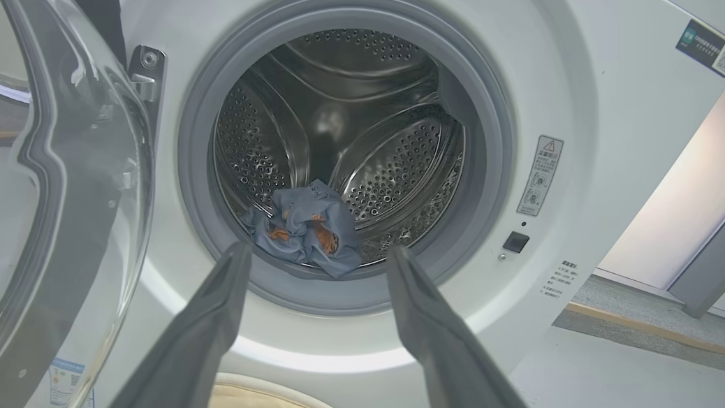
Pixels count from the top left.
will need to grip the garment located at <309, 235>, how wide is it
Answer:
0.116 m
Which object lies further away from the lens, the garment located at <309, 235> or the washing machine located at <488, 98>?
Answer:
the garment
